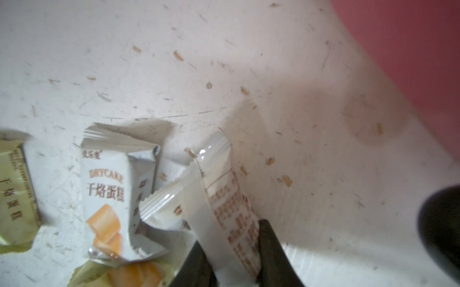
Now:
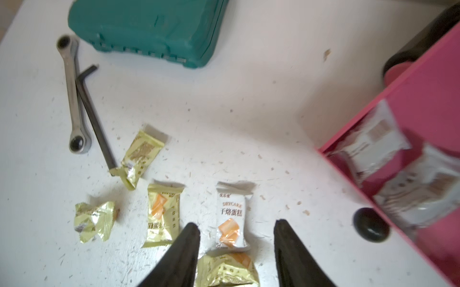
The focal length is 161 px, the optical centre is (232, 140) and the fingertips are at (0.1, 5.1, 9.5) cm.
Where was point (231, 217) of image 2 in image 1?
[106, 202]
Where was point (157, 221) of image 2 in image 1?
out of view
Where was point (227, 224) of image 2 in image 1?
[102, 217]
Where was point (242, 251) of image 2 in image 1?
[145, 260]
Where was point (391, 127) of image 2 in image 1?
out of view
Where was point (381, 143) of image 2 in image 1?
out of view
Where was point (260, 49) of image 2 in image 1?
out of view
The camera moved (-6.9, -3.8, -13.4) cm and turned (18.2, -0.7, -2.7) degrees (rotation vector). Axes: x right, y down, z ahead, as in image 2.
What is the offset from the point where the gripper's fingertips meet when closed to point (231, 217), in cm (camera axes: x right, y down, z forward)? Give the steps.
Same point in image 1: (106, 202)
Lens distortion: small
Without the rotation = (106, 202) rotated by (-18.2, 0.7, 2.7) degrees = (80, 263)
Shift in x = 80 − 231 = -151 px
Pixels from centre = 80 − 232 = -152 px
Depth = (focal length × move right − pixels from centre × move ahead) ÷ shift = (161 × (-6.9) − (-152) × (-13.4)) ÷ (-151) = (-1110.9 − 2036.8) ÷ (-151) = -3147.7 ÷ (-151) = 20.8 cm
Right of the camera ≈ -0.2 cm
Down from the camera ≈ 9.3 cm
Offset = (right, down, depth) − fingertips = (-0.2, 9.3, 20.8) − (0.1, 5.1, 9.5) = (-0.3, 4.2, 11.3) cm
If I closed now, would that point be between the fingertips? no
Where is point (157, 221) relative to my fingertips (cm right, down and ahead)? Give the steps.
Same point in image 1: out of view, so can't triangulate
Depth ≈ 22.3 cm
Right of the camera ≈ -10.6 cm
Down from the camera ≈ 10.5 cm
Offset = (right, down, depth) − fingertips = (-10.6, 10.5, 22.3) − (0.1, 5.1, 9.5) = (-10.7, 5.4, 12.8) cm
If I closed now, would that point be between the fingertips? no
